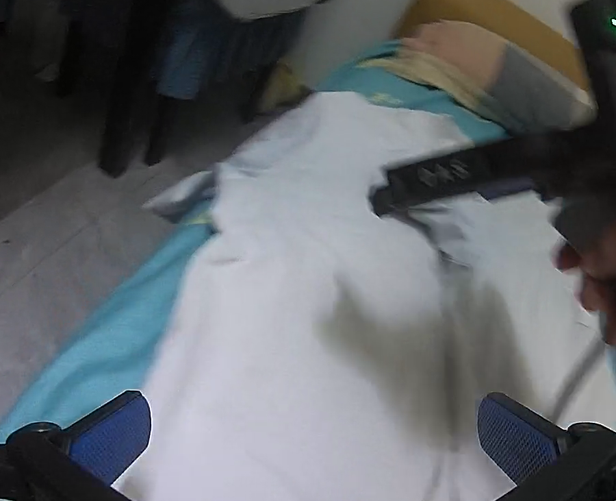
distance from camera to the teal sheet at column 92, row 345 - 27.6 centimeters
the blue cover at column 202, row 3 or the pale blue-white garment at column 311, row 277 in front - The pale blue-white garment
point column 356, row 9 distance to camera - 122.8 centimeters
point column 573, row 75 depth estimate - 99.0 centimeters
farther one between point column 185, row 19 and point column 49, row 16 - Point column 49, row 16
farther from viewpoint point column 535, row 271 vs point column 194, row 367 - Point column 535, row 271
